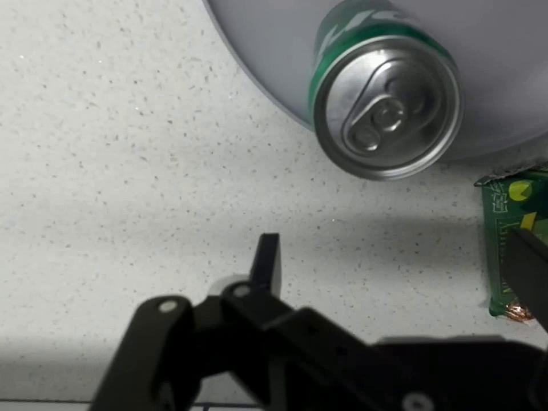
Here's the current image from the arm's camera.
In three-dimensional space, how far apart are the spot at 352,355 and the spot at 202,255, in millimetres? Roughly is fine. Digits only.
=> 247
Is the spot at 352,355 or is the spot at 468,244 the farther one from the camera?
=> spot at 468,244
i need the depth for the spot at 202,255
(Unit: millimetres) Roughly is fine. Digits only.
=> 318
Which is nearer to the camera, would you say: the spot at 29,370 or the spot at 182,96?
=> spot at 182,96
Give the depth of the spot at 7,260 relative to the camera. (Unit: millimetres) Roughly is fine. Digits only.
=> 335
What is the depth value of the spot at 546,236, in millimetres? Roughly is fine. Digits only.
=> 259
